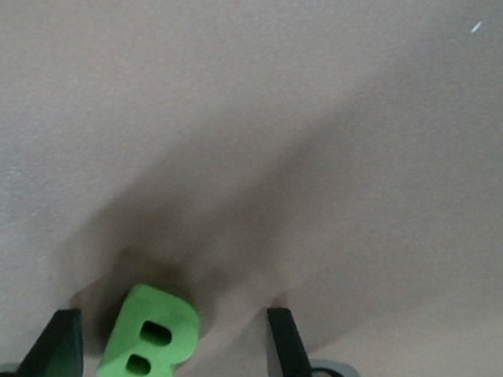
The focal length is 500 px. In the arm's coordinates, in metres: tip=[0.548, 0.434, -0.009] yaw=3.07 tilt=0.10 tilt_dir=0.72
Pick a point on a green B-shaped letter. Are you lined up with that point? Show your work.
Green B-shaped letter: at (155, 337)
Going straight down, the gripper lands at: (172, 330)
Offset right in the image ≈ -0.004 m
Offset up in the image ≈ 0.004 m
Image right, in the arm's axes = (cos(yaw), sin(yaw)) = (cos(3.07), sin(3.07)) = (-0.997, 0.072)
Image up, in the arm's axes = (-sin(yaw), cos(yaw)) = (-0.072, -0.997)
Move = offset right · image right + offset up · image up = -0.004 · (-0.997, 0.072) + 0.004 · (-0.072, -0.997) = (0.004, -0.004) m
New position = tip + move = (0.548, 0.434) + (0.004, -0.004) = (0.552, 0.430) m
Length of the move = √(0.004² + (-0.004)²) = 0.006 m
Lined up (within 0.02 m)? 0.006 < 0.02, so yes
